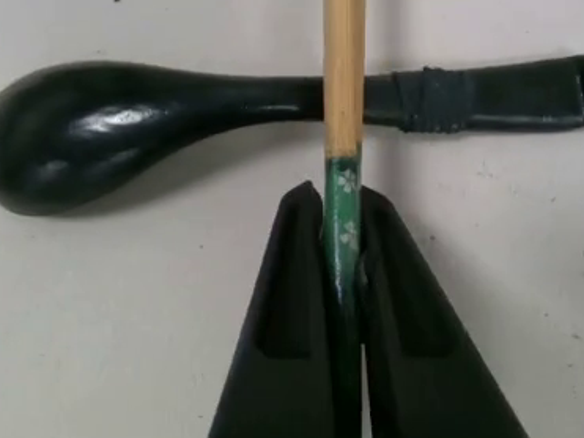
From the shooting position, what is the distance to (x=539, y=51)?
138 millimetres

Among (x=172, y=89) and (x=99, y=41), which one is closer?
(x=172, y=89)

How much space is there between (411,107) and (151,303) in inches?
3.42

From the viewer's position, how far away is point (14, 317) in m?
0.15

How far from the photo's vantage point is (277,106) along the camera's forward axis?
0.12 m

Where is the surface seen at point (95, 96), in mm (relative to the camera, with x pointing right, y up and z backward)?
(-48, 30, -125)

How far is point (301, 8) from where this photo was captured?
0.15 m

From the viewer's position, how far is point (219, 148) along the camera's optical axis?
144 millimetres

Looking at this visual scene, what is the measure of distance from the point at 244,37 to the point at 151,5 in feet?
0.10

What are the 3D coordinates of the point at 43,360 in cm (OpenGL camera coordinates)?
(-7.0, -4.0, -14.4)

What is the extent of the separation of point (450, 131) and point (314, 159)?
0.04 m

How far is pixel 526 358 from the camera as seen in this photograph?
0.13 metres

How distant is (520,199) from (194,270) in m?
0.09

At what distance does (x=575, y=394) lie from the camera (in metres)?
0.13

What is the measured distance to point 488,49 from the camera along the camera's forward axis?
13.9cm

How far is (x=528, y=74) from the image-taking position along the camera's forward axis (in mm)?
129

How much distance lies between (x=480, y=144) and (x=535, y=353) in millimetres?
56

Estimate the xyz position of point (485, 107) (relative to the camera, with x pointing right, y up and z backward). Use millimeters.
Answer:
(49, 28, -128)
